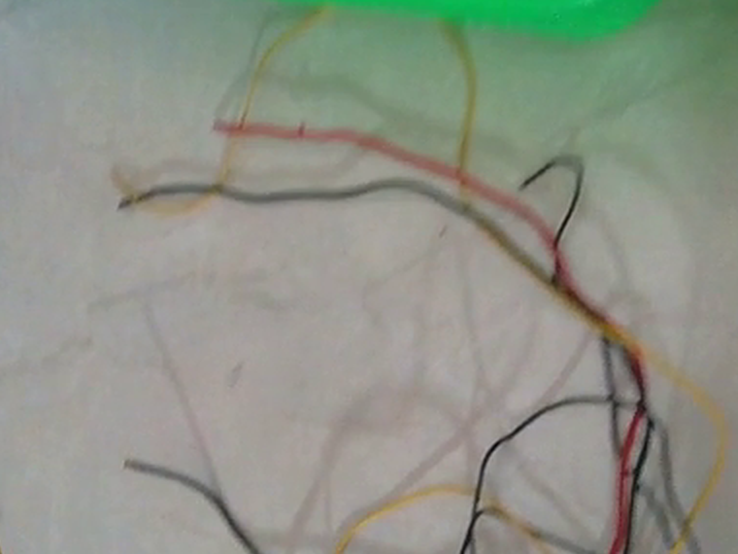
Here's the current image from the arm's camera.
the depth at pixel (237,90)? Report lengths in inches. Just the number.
14.7
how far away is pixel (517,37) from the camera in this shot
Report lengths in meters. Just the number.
0.322
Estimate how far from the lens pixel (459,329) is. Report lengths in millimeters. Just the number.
309
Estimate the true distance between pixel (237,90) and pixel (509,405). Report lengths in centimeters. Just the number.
20.0
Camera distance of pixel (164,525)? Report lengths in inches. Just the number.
13.7
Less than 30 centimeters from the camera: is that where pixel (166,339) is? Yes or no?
no
